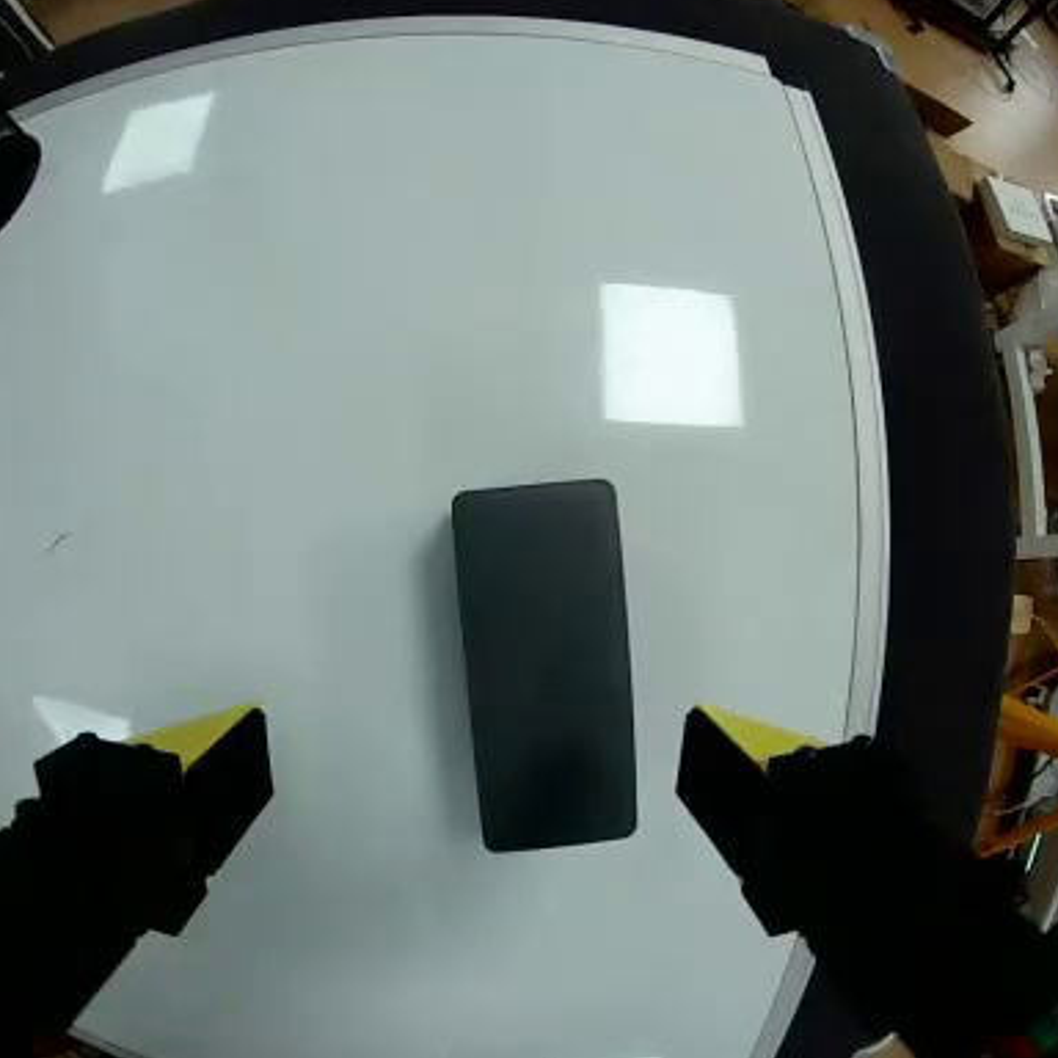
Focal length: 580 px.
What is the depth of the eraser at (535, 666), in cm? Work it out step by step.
True size ≈ 4.5 cm
Opposite edges: (463, 674), (628, 658)
Size in the image = √((628 − 463)² + (674 − 658)²) = 166 px
Distance = focal length × true size ÷ size in the image = 580 × 4.5 ÷ 166 = 15.7 cm
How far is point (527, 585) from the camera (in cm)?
15.4
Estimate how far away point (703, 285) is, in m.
0.202
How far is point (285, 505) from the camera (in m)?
0.199
